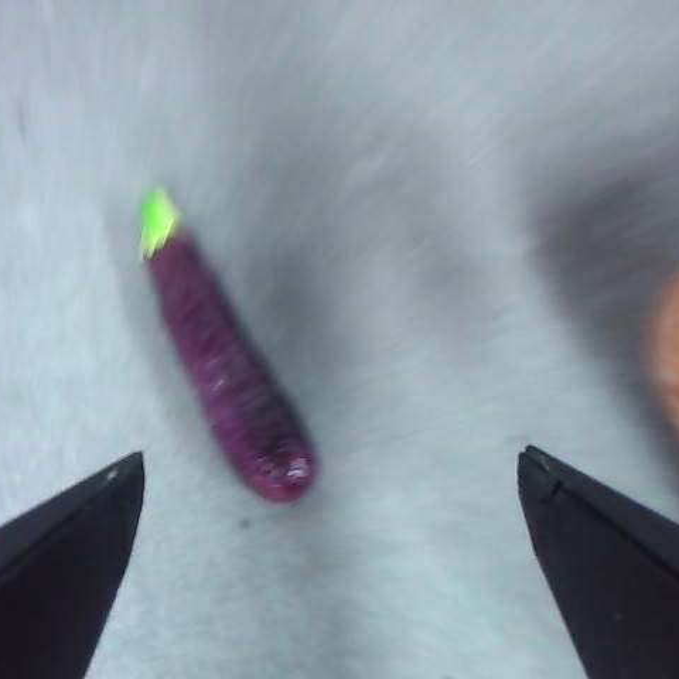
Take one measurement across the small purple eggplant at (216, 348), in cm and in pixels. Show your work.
Actual span ≈ 3.4 cm
Opposite edges: (184, 367), (244, 332)
Span in pixels = sqrt((244 - 184)^2 + (367 - 332)^2) = 69 px
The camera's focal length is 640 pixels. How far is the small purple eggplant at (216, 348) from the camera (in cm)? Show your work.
Depth = focal length * actual span / span in pixels = 640 * 3.4 / 69 = 31.5 cm
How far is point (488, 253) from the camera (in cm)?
35.0
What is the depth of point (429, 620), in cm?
31.5
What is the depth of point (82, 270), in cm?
35.3
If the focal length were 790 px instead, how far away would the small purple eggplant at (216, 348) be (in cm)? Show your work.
Depth = focal length * actual span / span in pixels = 790 * 3.4 / 69 = 38.9 cm
